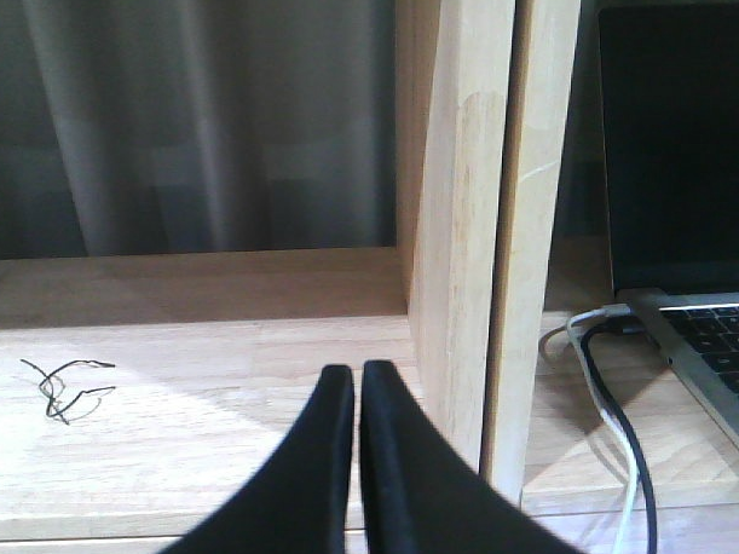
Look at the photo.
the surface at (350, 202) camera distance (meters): 0.629
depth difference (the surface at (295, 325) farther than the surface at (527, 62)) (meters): 0.233
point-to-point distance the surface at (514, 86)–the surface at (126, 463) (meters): 0.275
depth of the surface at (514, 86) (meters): 0.222
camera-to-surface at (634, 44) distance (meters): 0.458
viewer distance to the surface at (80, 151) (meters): 0.581
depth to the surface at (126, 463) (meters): 0.329
